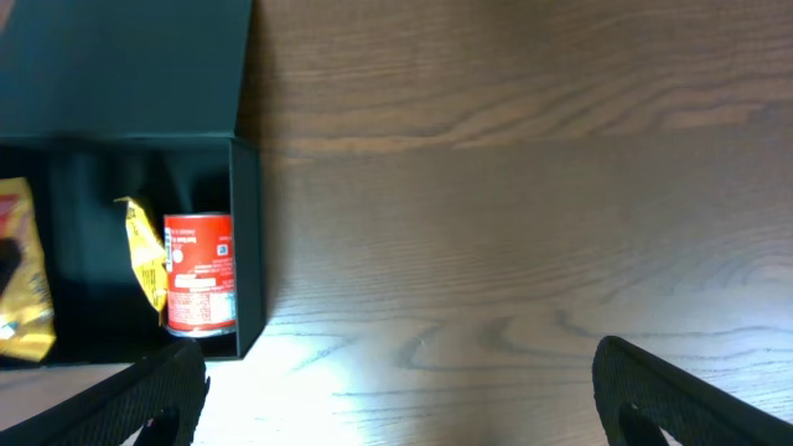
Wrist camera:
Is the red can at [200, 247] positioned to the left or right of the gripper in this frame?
left

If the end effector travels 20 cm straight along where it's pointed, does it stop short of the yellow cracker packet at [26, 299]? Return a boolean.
False

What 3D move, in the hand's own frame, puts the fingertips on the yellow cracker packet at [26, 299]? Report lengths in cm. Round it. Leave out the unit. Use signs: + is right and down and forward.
[-25, 9, 15]

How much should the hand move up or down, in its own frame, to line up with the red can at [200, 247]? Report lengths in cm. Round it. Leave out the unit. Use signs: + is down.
8

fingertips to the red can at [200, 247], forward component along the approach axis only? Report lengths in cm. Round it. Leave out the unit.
22

